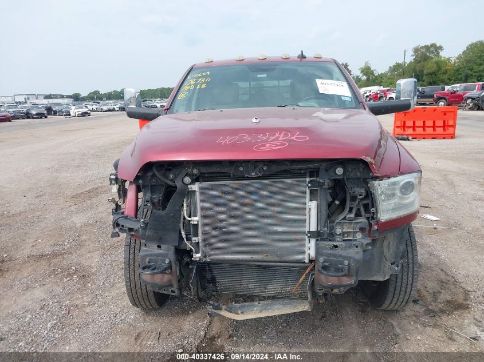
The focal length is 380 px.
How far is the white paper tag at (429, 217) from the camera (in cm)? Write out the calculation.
Endpoints: (420, 214), (439, 220)
Physical size ≈ 26.2 cm
Size in pixels = √((439 - 420)² + (220 - 214)²) = 20 px
Distance from the camera = focal length · physical size / size in pixels = 380 · 26.2 / 20 = 497.8 cm
